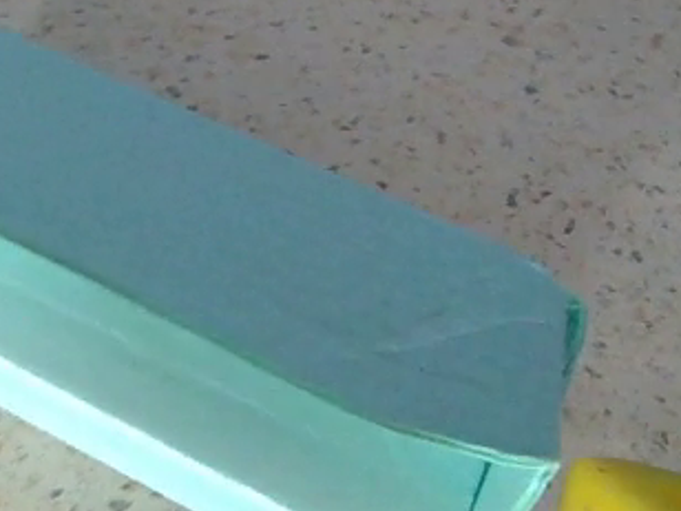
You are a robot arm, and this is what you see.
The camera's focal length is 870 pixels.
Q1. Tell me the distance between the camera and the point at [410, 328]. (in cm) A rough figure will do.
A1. Approximately 11cm

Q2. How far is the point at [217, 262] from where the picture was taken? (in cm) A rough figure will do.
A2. Approximately 11cm

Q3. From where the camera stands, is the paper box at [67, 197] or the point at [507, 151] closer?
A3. The paper box at [67, 197]

